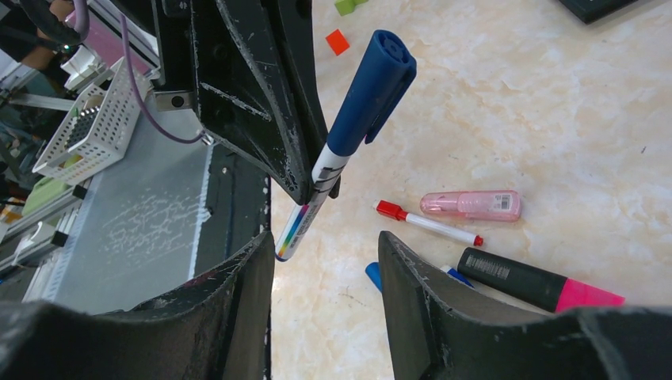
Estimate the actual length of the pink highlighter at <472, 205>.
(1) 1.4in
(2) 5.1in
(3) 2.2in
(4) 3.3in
4
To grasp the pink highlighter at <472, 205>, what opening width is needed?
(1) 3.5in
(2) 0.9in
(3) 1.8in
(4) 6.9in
2
